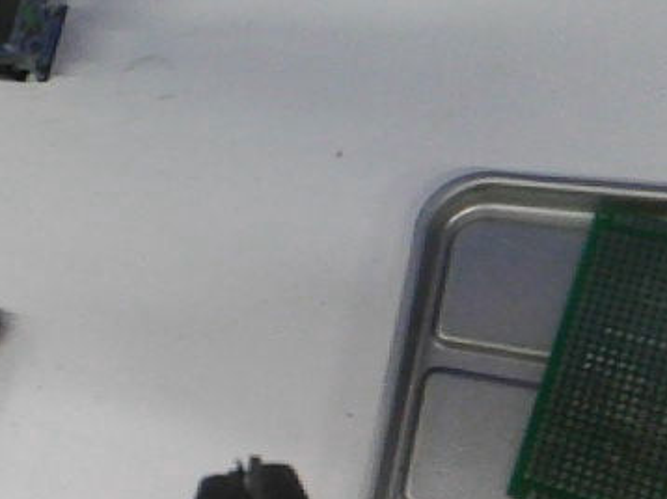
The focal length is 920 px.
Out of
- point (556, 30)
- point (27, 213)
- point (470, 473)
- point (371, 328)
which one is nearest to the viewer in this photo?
point (470, 473)

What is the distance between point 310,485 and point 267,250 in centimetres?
7.2

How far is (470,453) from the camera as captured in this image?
0.791 feet

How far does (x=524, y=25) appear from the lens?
287mm

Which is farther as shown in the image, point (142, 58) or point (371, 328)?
point (142, 58)

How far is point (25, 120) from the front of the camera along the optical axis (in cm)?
32.1

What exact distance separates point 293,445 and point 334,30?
13.5cm

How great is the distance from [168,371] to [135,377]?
11 millimetres

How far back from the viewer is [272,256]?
0.278m

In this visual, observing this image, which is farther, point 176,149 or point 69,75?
point 69,75

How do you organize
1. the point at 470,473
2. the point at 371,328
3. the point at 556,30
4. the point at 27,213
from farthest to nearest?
the point at 27,213, the point at 556,30, the point at 371,328, the point at 470,473

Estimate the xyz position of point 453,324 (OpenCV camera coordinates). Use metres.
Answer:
(0.032, 0.021, 0.255)

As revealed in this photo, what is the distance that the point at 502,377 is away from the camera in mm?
247

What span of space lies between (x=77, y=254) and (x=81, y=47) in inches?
3.19

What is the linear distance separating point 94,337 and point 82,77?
3.87 inches

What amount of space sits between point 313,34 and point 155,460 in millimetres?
146

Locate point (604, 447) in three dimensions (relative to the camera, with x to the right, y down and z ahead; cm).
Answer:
(6.6, 4.9, 23.4)

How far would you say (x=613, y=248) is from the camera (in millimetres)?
252

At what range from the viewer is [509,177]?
10.21 inches

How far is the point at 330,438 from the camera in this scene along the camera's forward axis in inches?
9.98

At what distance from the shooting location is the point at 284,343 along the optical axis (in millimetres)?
267

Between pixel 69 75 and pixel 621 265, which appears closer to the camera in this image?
pixel 621 265

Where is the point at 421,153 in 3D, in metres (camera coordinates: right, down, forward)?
(0.026, -0.028, 0.279)
